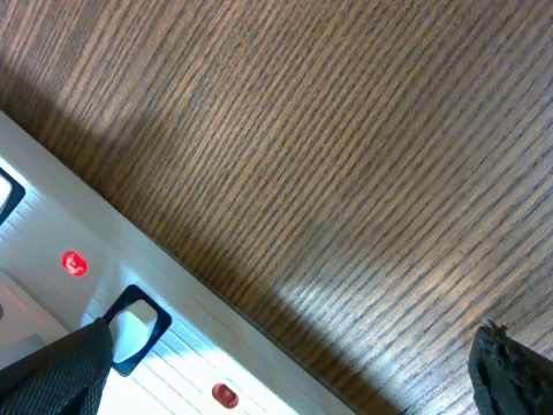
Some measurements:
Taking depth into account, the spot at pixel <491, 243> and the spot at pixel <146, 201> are 10.0 cm apart.
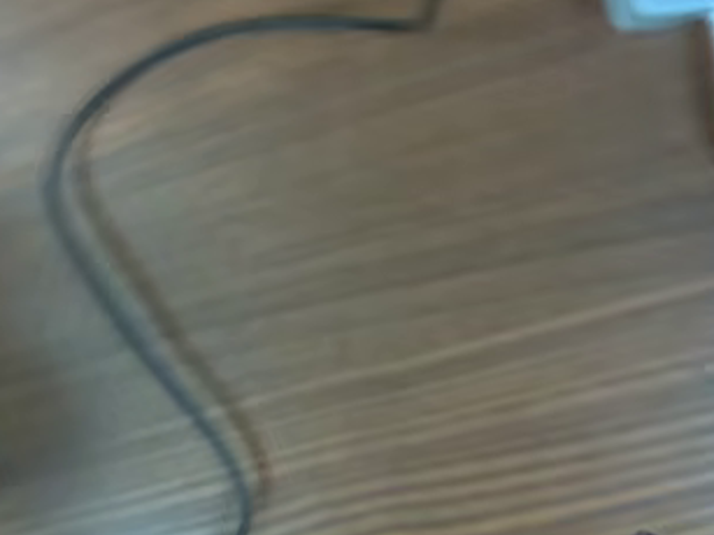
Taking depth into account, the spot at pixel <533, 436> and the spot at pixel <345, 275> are 9.8 cm apart.
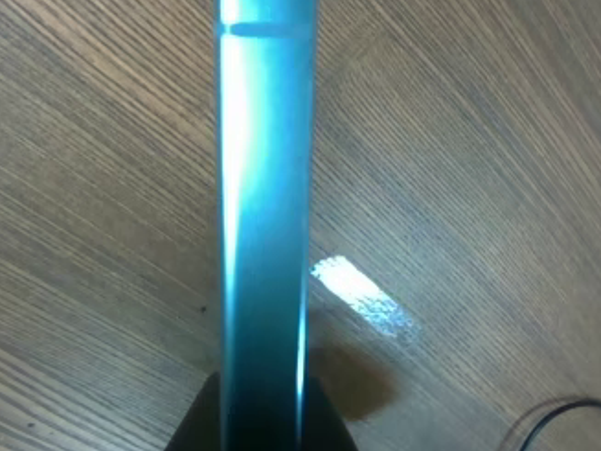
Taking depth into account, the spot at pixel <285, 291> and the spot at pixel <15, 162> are 20.6 cm apart.
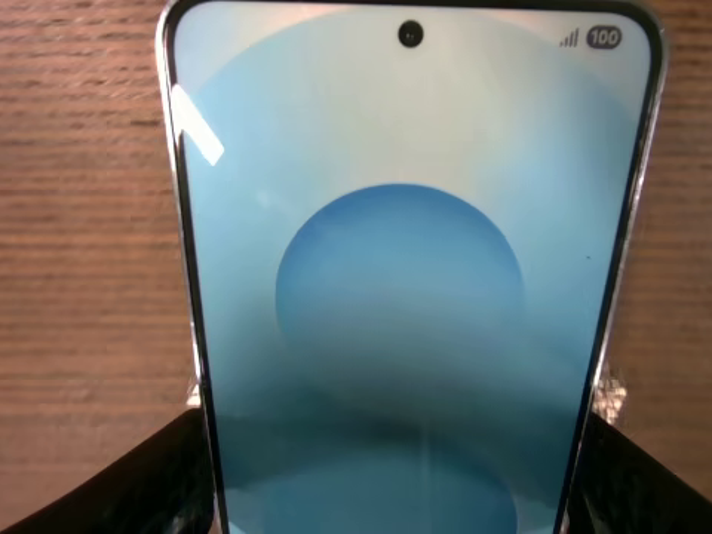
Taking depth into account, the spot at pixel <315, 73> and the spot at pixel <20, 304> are 7.6 cm apart.
